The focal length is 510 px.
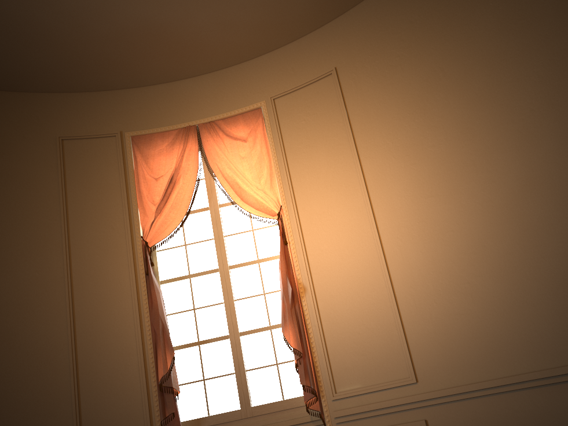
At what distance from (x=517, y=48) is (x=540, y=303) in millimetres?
1753

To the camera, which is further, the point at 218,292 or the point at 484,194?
the point at 218,292

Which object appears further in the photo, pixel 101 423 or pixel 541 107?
pixel 101 423

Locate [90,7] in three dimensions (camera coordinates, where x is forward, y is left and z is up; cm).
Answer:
(422, 154, 163)

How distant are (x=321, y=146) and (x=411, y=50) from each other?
3.60ft

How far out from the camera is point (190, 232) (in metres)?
4.92

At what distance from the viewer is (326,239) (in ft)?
14.3

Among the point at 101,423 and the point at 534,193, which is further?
the point at 101,423

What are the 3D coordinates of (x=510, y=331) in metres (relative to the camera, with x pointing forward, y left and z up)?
(3.39, -1.54, -0.80)

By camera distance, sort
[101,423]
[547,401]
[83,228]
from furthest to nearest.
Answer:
[83,228] → [101,423] → [547,401]

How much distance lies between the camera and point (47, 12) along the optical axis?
4196 millimetres

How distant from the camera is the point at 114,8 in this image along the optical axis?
14.0 ft

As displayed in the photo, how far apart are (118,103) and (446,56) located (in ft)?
10.2

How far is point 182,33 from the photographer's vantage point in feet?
15.3

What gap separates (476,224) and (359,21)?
2.17 meters

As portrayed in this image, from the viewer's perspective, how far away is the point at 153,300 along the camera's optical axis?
437 cm

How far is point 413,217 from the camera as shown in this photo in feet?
13.1

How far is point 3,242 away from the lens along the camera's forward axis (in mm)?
4414

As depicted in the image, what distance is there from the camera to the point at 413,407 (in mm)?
3690

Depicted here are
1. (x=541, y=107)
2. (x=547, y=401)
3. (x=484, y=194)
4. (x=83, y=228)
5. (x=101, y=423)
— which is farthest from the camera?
(x=83, y=228)

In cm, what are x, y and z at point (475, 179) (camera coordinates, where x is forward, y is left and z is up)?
(372, -140, 25)

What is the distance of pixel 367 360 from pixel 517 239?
1.46 metres

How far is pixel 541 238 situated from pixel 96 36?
3881 millimetres
